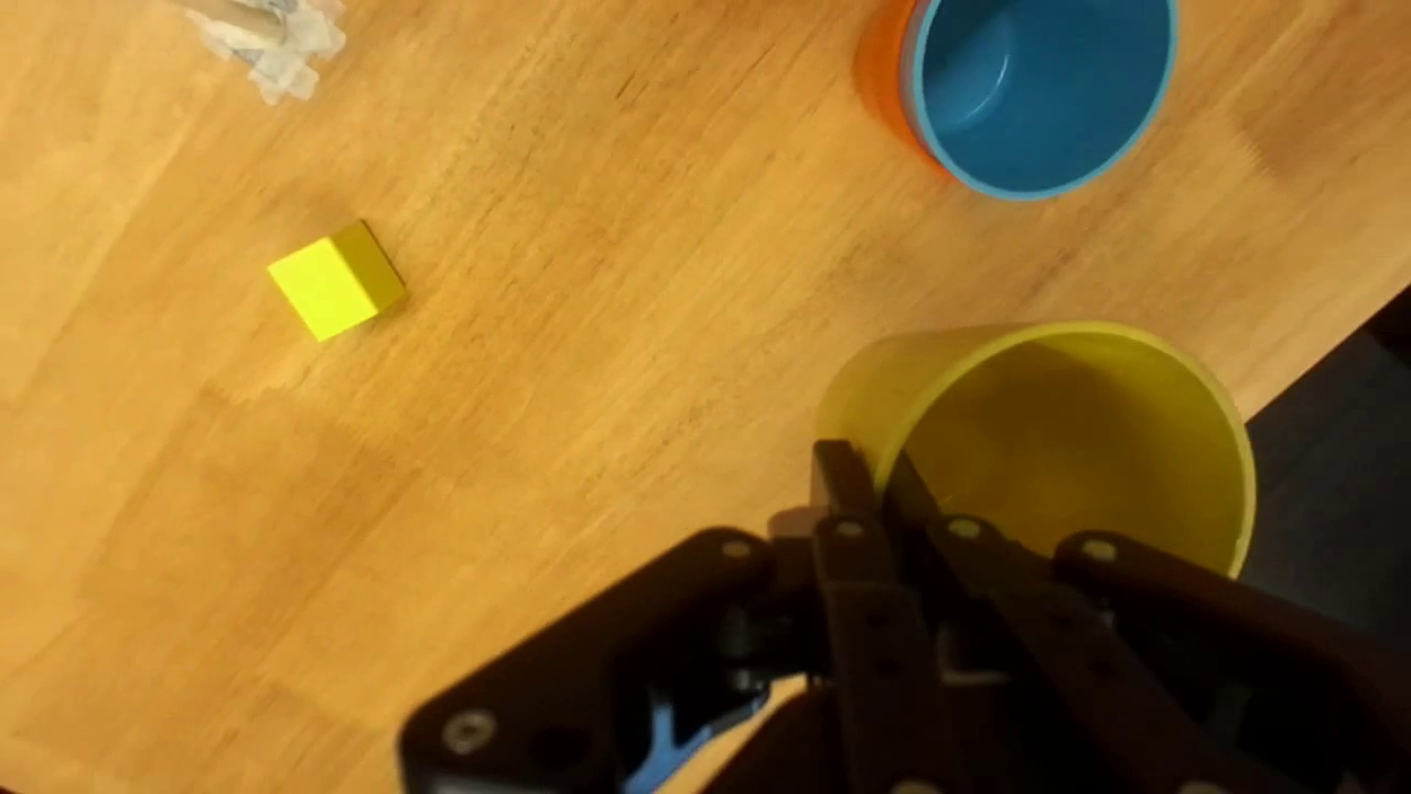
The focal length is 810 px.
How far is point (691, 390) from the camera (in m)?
0.377
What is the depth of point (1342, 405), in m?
1.405
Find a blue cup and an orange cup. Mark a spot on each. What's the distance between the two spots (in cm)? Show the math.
Blue cup: at (1030, 99), depth: about 29.8 cm
Orange cup: at (883, 78), depth: about 27.0 cm
Difference across the image: about 6.0 cm
Depth difference = 29.8 - 27.0 = 2.8 cm
Straight-line distance = sqrt(difference across the image^2 + depth difference^2) = sqrt(6.0^2 + 2.8^2) = 6.6 cm
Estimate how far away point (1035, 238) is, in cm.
36.2
